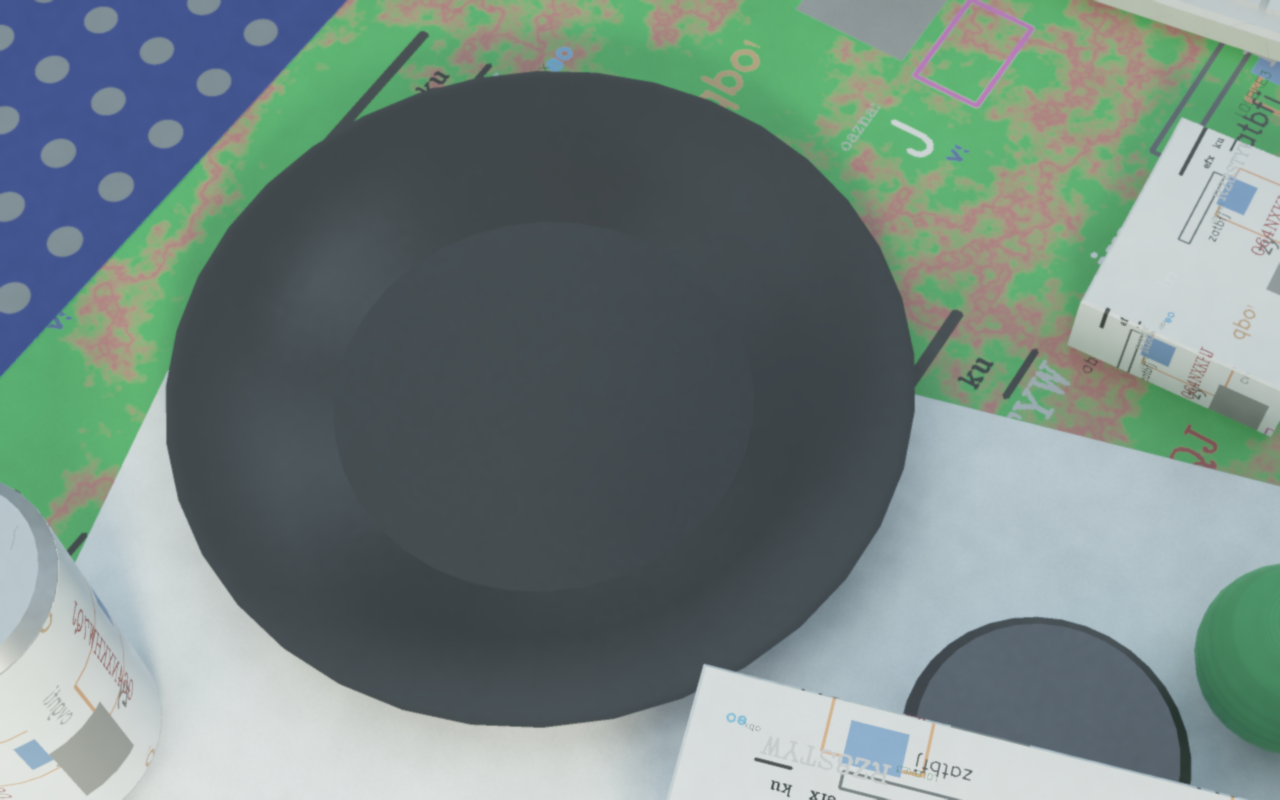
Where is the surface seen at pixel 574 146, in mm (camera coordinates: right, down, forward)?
(-24, -91, 714)

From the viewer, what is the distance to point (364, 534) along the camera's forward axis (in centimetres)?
65.1

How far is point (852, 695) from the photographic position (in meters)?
0.625

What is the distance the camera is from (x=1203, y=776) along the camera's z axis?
0.610m

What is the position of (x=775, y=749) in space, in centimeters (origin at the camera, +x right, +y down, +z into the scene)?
(3.2, 8.2, 46.4)

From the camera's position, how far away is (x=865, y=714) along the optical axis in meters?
0.468

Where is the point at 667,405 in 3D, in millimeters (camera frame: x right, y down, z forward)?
(9, 2, 673)

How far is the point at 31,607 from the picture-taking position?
0.516 meters

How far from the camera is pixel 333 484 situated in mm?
660

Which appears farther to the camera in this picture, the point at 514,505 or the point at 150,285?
the point at 150,285

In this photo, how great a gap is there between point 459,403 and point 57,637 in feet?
0.608

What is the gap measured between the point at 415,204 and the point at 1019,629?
263mm

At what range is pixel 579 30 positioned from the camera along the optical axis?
2.483 ft

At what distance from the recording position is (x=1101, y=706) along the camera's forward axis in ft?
1.918

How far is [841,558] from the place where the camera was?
2.047 ft

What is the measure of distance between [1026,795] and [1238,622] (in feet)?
0.504

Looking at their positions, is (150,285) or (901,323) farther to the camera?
(150,285)

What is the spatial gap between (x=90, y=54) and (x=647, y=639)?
1080 mm

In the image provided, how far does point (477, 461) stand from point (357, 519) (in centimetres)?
4.4

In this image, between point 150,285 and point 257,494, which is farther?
point 150,285

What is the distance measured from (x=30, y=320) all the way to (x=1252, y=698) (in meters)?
1.067
